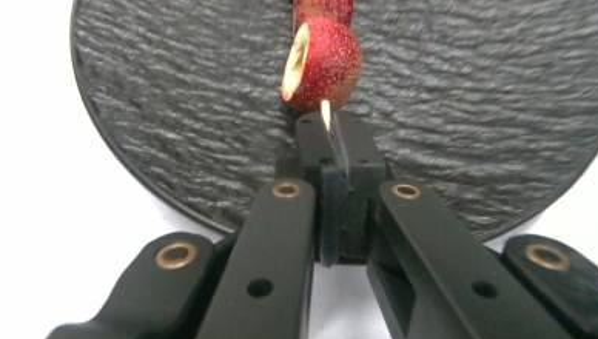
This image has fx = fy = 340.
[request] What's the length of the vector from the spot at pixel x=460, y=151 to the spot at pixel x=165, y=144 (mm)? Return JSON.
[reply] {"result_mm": 100}
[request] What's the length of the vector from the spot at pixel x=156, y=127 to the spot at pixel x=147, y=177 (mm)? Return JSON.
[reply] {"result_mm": 20}
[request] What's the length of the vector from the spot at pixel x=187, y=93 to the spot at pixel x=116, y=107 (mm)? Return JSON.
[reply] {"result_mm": 24}
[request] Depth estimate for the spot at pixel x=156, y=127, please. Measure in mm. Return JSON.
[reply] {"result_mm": 113}
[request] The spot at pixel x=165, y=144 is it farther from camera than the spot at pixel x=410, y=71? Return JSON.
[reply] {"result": false}
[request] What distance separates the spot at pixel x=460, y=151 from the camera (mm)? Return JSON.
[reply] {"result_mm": 115}
